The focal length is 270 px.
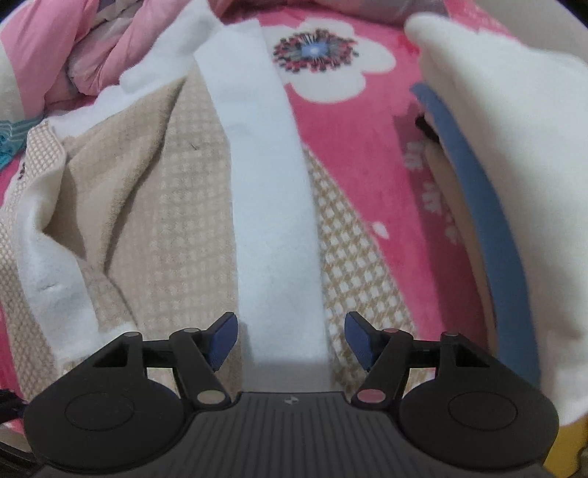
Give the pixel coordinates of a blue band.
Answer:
(478, 177)

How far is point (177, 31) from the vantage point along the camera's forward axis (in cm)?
28.8

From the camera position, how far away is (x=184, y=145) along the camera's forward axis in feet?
0.704

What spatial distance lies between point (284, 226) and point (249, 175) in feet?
0.172

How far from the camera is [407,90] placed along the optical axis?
0.819 feet

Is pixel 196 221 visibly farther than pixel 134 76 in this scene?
No

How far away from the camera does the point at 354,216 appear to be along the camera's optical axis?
207 mm

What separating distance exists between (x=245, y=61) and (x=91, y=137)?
225 millimetres

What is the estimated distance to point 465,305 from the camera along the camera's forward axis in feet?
0.616

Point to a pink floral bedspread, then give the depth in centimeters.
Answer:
(371,154), 22.8 centimeters

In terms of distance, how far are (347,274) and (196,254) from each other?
112mm

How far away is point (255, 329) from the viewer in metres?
0.180

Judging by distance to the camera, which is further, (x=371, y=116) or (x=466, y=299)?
(x=371, y=116)

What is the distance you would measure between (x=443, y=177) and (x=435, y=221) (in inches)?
1.74

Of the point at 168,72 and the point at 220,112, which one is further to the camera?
the point at 168,72

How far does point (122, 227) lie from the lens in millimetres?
233

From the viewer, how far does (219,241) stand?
7.81 inches

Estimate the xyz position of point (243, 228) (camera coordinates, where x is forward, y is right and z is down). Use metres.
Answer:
(0.201, -0.035, -0.020)

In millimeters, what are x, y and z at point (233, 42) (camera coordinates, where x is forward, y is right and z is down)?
(263, -72, -265)
